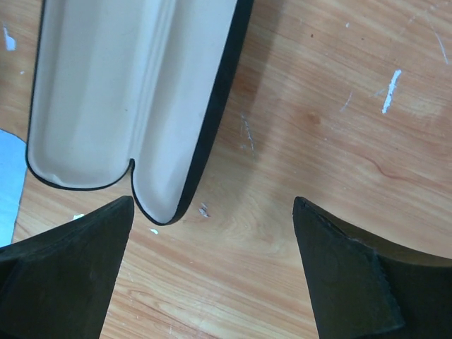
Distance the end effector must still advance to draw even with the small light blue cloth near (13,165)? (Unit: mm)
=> Around 56 mm forward.
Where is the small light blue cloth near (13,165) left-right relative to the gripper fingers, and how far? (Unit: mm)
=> Should be 157 mm left.
